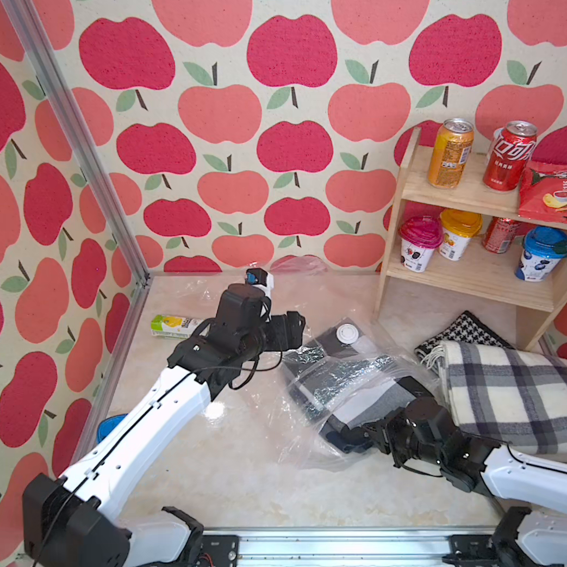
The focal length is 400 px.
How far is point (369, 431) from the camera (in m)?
0.805
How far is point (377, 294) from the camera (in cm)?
102.0
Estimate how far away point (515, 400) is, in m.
0.873
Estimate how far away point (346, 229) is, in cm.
115.7
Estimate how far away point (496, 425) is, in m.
0.832
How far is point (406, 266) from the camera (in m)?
0.945
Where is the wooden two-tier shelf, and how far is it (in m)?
(522, 247), 0.861 m
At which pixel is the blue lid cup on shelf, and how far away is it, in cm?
(543, 246), 83.8 cm
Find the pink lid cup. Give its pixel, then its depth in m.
(419, 235), 0.868 m
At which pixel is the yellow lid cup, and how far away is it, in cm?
(458, 226), 89.5 cm
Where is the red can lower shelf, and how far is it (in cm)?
(498, 235), 93.0 cm
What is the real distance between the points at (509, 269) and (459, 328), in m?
0.192
